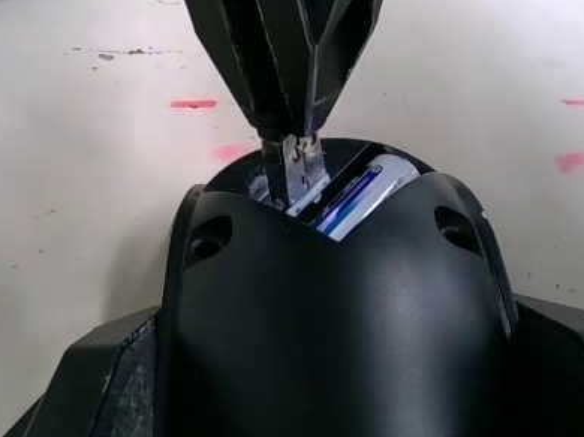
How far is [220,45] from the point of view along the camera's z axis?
0.274 ft

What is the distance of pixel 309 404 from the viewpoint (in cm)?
7.5

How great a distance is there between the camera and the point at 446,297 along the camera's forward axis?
0.282 ft

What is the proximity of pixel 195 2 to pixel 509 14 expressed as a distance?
130mm

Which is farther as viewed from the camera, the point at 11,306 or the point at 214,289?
the point at 11,306

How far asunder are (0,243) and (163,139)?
43mm

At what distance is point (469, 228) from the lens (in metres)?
0.099

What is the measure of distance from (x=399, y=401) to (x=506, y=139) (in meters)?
0.089

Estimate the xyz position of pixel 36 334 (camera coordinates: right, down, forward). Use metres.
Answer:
(-0.048, 0.022, 0.107)

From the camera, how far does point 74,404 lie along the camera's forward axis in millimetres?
62

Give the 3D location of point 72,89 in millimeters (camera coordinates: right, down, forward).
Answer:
(-56, -33, 151)

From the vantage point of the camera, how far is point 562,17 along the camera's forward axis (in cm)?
17.9

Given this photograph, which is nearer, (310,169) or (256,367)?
(256,367)

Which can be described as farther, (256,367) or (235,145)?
(235,145)

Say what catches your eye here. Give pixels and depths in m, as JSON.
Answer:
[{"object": "battery", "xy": [352, 190], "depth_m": 0.098}]

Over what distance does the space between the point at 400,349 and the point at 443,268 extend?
1.6 cm

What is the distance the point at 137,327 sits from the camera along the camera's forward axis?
8.1 cm

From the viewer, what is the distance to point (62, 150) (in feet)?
0.452
